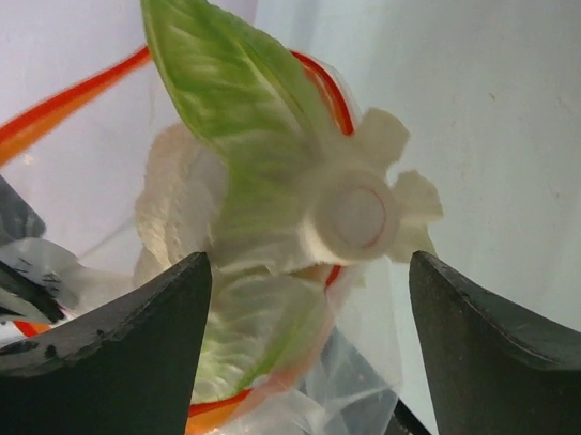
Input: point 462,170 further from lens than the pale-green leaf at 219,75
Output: yes
